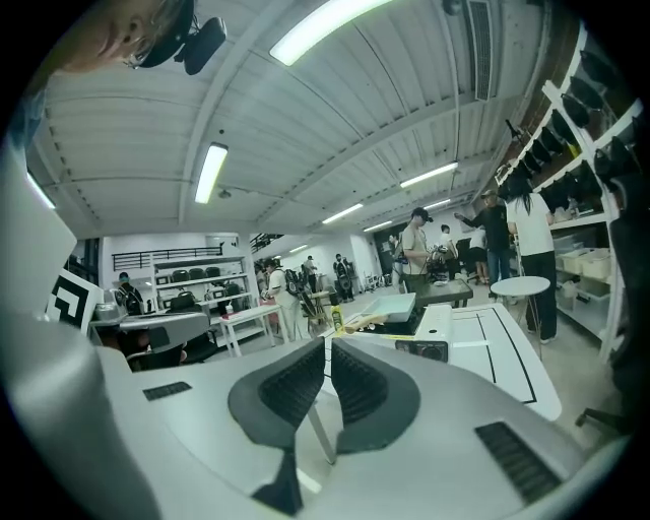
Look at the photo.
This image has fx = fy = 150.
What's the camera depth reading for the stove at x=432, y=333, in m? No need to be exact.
0.4
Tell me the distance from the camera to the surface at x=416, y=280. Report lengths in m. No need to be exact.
1.9
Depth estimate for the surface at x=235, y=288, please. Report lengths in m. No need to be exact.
3.1
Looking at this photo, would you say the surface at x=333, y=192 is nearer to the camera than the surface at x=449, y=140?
nope
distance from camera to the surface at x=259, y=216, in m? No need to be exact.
4.0
